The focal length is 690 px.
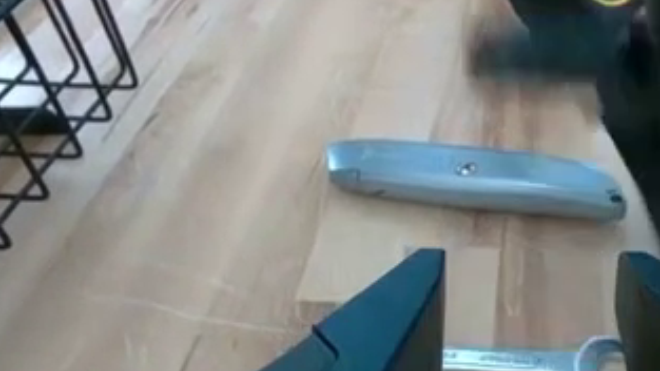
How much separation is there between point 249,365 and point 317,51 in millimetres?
229

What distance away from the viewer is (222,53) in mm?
472

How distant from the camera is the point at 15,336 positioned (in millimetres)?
330

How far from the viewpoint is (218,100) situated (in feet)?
1.419

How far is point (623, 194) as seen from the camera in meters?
0.284

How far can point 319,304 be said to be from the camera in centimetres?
30.1

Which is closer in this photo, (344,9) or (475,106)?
(475,106)

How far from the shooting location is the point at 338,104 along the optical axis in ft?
1.323

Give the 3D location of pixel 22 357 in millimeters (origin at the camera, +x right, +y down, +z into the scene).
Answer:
(-127, 72, 320)

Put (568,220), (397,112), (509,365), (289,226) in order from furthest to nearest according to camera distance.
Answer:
(397,112) → (289,226) → (568,220) → (509,365)

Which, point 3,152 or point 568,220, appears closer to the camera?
point 568,220

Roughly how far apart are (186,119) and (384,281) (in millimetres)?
347

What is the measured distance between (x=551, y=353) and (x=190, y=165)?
0.222 metres

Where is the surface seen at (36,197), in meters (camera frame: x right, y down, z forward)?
(-0.151, 0.006, 0.396)

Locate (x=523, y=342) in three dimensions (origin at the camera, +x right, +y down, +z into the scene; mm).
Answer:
(76, 62, 262)

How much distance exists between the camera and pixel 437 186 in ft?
1.037

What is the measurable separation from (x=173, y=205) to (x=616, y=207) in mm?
220

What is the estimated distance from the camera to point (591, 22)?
34.7cm

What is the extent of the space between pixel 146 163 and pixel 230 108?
57 millimetres

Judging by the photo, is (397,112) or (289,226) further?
(397,112)

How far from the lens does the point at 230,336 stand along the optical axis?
0.301m

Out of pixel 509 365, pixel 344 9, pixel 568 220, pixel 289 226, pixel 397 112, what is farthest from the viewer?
pixel 344 9

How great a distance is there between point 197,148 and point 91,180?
0.057 meters
